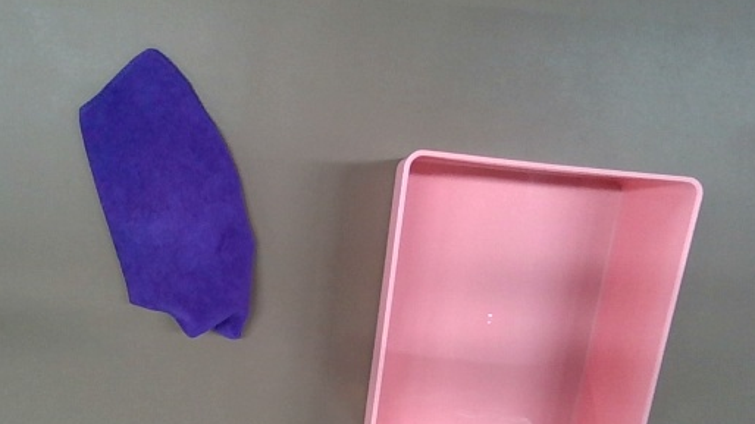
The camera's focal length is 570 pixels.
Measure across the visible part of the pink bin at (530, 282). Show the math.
Actual size ≈ 24.7 cm
Opposite edges: (377, 323), (660, 359)
Size in the image = sqrt((660 - 377)^2 + (359 - 323)^2) = 285 px
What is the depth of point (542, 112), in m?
0.533
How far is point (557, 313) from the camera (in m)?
0.570
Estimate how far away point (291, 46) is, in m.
0.523
